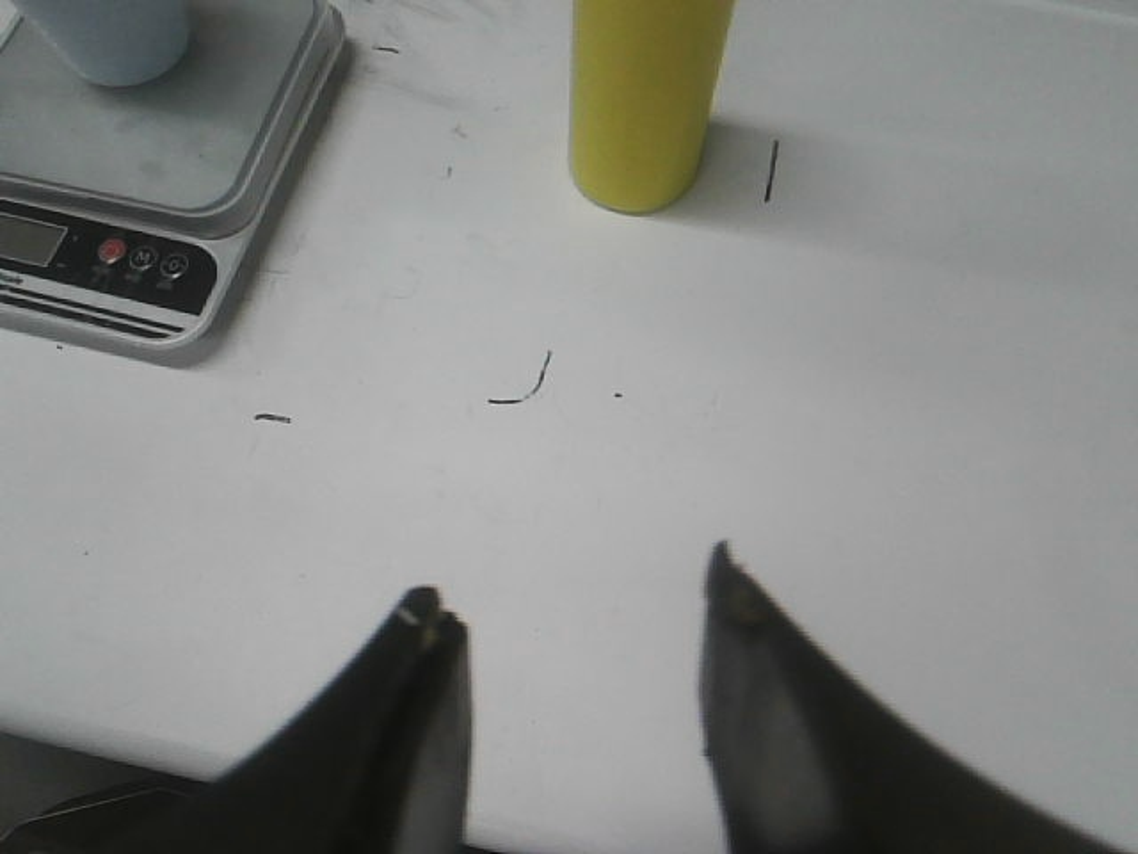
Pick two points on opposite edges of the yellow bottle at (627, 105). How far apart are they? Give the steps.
Physical size: about 5.6 cm
Opposite edges: (573, 104), (708, 107)
Apparent size = sqrt((708 - 573)^2 + (107 - 104)^2) = 135 px
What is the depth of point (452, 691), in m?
0.10
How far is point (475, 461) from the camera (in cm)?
36.7
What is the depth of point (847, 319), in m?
0.40
